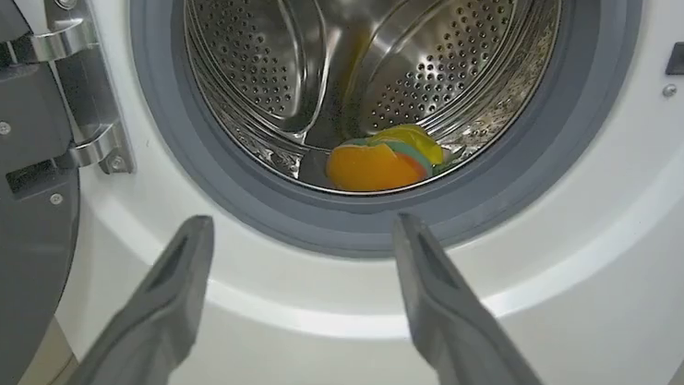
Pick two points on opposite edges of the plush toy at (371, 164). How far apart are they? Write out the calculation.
Real size ~ 15.9 cm
Edge pixels: (329, 178), (437, 144)
Size in pixels = sqrt((437 - 329)**2 + (178 - 144)**2) = 113 px
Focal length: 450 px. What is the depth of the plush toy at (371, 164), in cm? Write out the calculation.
Depth = focal length * real size / size in pixels = 450 * 15.9 / 113 = 63.3 cm
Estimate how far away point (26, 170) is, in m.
0.30
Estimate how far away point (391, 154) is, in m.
0.57
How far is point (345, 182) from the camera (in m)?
0.61
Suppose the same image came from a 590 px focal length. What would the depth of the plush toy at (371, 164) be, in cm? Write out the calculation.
Depth = focal length * real size / size in pixels = 590 * 15.9 / 113 = 83.0 cm
